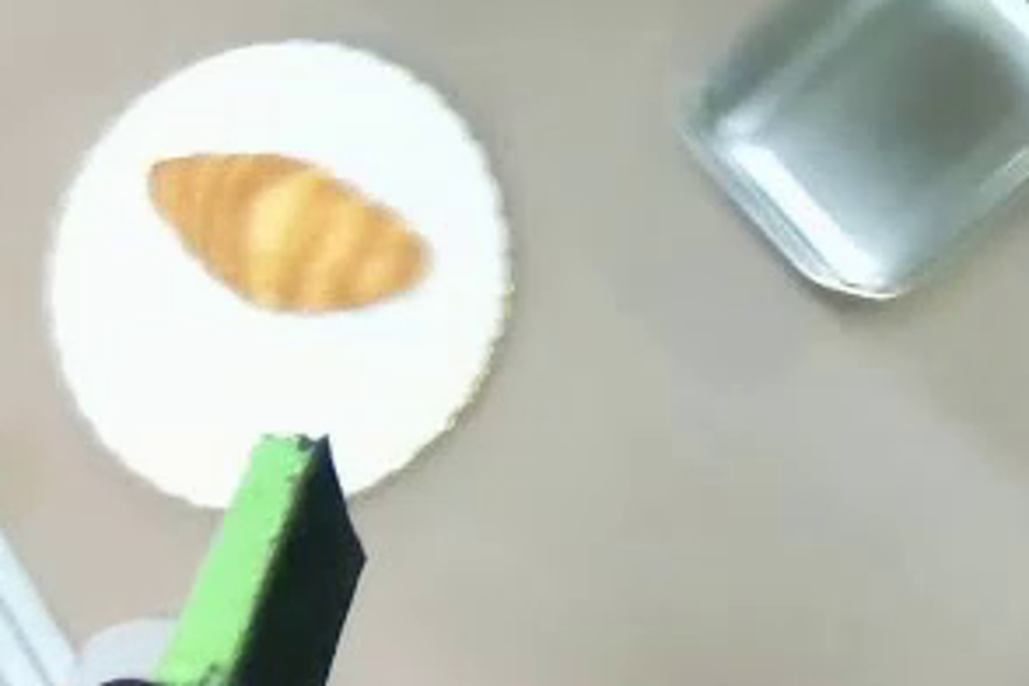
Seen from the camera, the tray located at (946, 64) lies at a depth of 0.584 metres.
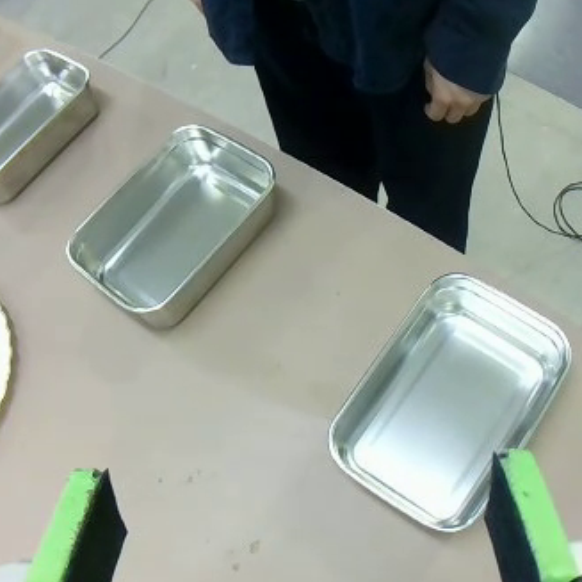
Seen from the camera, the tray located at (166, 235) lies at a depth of 0.622 metres.
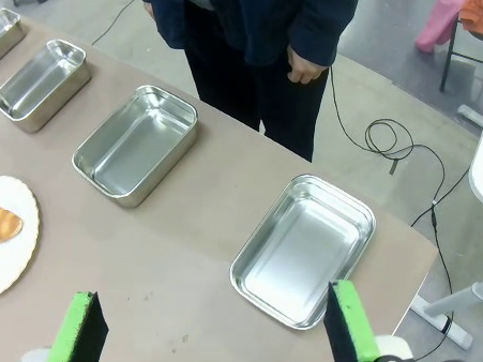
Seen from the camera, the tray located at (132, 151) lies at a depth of 0.623 metres.
